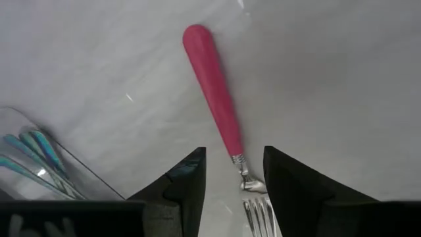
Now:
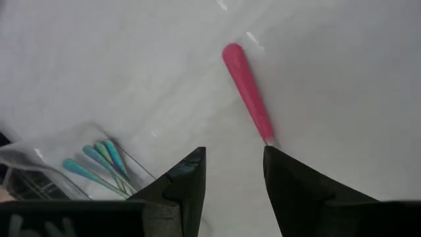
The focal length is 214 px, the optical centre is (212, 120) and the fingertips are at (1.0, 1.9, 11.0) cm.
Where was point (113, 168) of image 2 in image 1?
[46, 163]
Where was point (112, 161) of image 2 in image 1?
[45, 156]
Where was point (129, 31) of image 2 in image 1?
out of view
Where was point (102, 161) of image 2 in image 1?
[31, 155]
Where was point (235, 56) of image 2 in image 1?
[200, 44]
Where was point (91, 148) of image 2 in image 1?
[14, 138]
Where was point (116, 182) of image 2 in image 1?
[53, 180]
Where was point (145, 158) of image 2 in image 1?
[86, 155]
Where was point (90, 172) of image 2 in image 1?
[21, 166]
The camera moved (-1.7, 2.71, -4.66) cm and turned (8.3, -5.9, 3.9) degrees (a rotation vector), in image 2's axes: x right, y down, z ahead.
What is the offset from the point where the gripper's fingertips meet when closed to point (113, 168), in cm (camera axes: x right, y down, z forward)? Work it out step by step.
In image 1: (46, 163)
Lens distortion: small
Without the rotation = (46, 163) rotated by (-8.3, 5.9, -3.9) degrees = (77, 202)
Shift in x = 77 - 113 = -36 px
Pixels from centre = 77 - 212 = -135 px
Depth = (focal length * move right - pixels from centre * move ahead) / shift = (214 * (-1.7) - (-135) * (-4.66)) / (-36) = (-363.8 - 629.1) / (-36) = -992.9 / (-36) = 27.6 cm
Right of the camera = (x - centre x) * depth / focal length = (113 - 212) * 27.6 / 214 = -12.8 cm
Down from the camera = (y - centre y) * depth / focal length = (168 - 120) * 27.6 / 214 = 6.2 cm
Offset = (right, down, depth) - fingertips = (-12.8, 6.2, 27.6) - (1.0, 1.9, 11.0) = (-13.8, 4.3, 16.6) cm
Is that point where the fingertips would close? no
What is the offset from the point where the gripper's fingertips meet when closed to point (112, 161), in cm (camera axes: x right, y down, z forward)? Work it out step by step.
In image 1: (45, 156)
Lens distortion: small
Without the rotation = (45, 156) rotated by (-8.3, 5.9, -3.9) degrees = (76, 195)
Shift in x = 76 - 112 = -36 px
Pixels from centre = 76 - 212 = -136 px
Depth = (focal length * move right - pixels from centre * move ahead) / shift = (214 * (-1.7) - (-136) * (-4.66)) / (-36) = (-363.8 - 633.76) / (-36) = -997.56 / (-36) = 27.7 cm
Right of the camera = (x - centre x) * depth / focal length = (112 - 212) * 27.7 / 214 = -12.9 cm
Down from the camera = (y - centre y) * depth / focal length = (161 - 120) * 27.7 / 214 = 5.3 cm
Offset = (right, down, depth) - fingertips = (-12.9, 5.3, 27.7) - (1.0, 1.9, 11.0) = (-13.9, 3.4, 16.7) cm
Is that point where the fingertips would close? no
